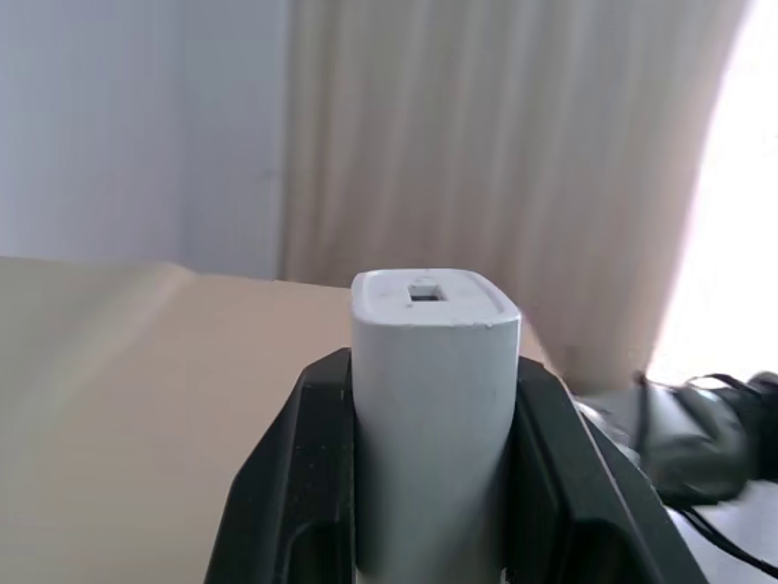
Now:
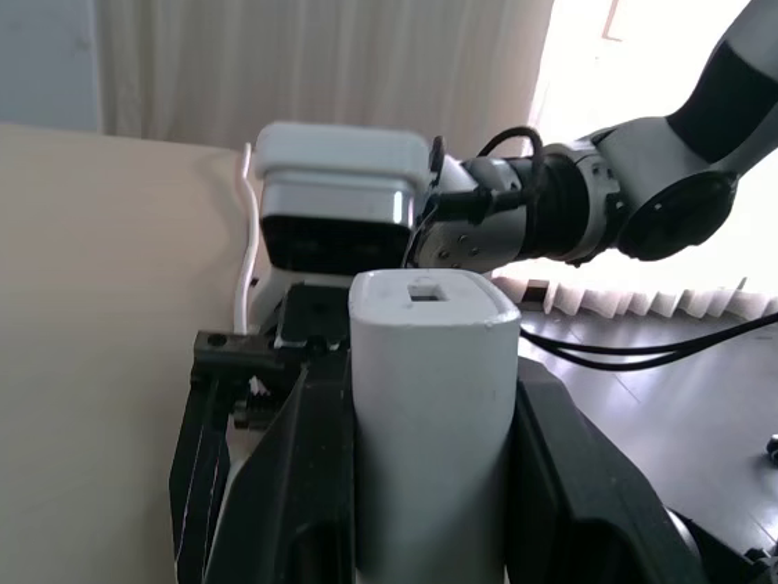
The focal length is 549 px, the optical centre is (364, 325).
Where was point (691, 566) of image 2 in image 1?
on the gripper
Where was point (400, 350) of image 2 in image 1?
moved
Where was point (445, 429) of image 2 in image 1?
moved
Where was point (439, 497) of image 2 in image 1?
moved
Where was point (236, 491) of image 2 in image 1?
on the gripper
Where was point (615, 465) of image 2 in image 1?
on the gripper
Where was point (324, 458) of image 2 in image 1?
on the gripper
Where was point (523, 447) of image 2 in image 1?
on the gripper
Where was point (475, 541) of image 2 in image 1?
on the gripper
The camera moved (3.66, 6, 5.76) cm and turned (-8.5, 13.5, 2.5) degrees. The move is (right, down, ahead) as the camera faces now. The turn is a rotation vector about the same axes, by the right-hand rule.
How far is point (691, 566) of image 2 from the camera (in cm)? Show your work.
Match in image 1: it moves with the camera, so can't triangulate
Depth by eye ≈ 5.9 cm
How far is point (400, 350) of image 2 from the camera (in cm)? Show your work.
Match in image 1: it moved, so can't triangulate
Depth by eye ≈ 6.8 cm
